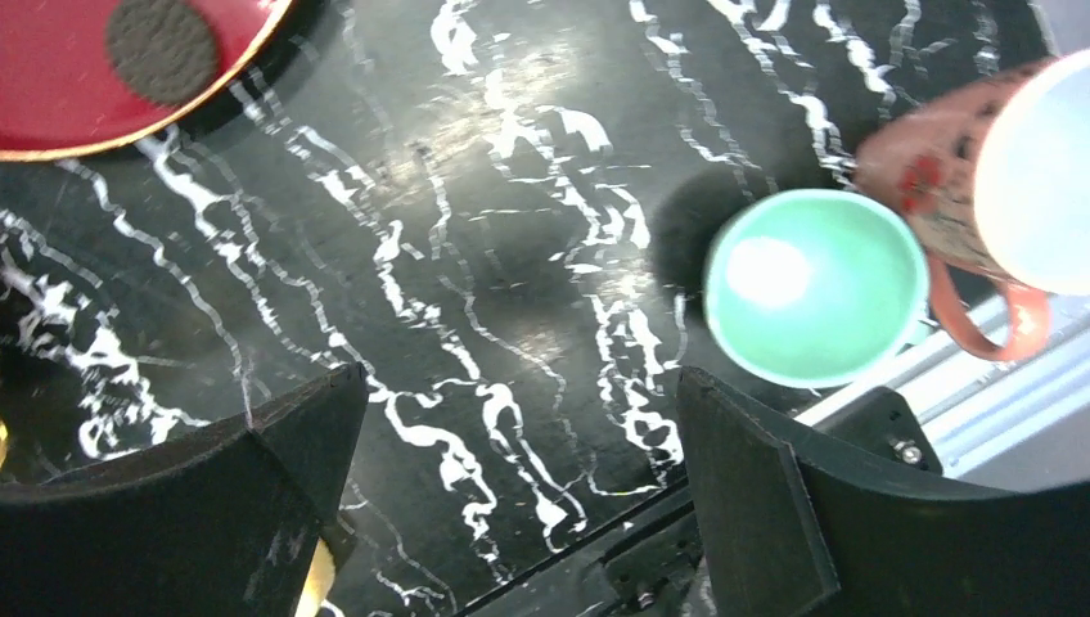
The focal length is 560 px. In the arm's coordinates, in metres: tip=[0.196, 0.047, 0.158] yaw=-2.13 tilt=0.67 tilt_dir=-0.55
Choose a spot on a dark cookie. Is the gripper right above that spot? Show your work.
Dark cookie: at (161, 39)
Spot straight below the gripper: (529, 291)
Offset right in the picture ≈ -0.167 m
Offset up in the picture ≈ 0.121 m
Picture right, in the arm's axes = (cos(yaw), sin(yaw)) = (cos(-2.13), sin(-2.13)) = (-0.531, -0.848)
Picture up, in the arm's axes = (-sin(yaw), cos(yaw)) = (0.848, -0.531)
Move = offset right × picture right + offset up × picture up = -0.167 × (-0.531, -0.848) + 0.121 × (0.848, -0.531) = (0.191, 0.077) m
New position = tip + move = (0.196, 0.047) + (0.191, 0.077) = (0.387, 0.124) m
Distance to move = √(0.191² + 0.077²) = 0.206 m
Lined up (within 0.02 m)? 0.206 ≥ 0.02, so no
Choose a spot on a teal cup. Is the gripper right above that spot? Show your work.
Teal cup: at (815, 270)
Spot straight below the gripper: (529, 291)
Offset right in the picture ≈ 0.148 m
Offset up in the picture ≈ 0.011 m
Picture right, in the arm's axes = (cos(yaw), sin(yaw)) = (cos(-2.13), sin(-2.13)) = (-0.531, -0.848)
Picture up, in the arm's axes = (-sin(yaw), cos(yaw)) = (0.848, -0.531)
Move = offset right × picture right + offset up × picture up = 0.148 × (-0.531, -0.848) + 0.011 × (0.848, -0.531) = (-0.069, -0.131) m
New position = tip + move = (0.196, 0.047) + (-0.069, -0.131) = (0.127, -0.084) m
Distance to move = √((-0.069)² + (-0.131)²) = 0.148 m
Lined up (within 0.02 m)? 0.148 ≥ 0.02, so no
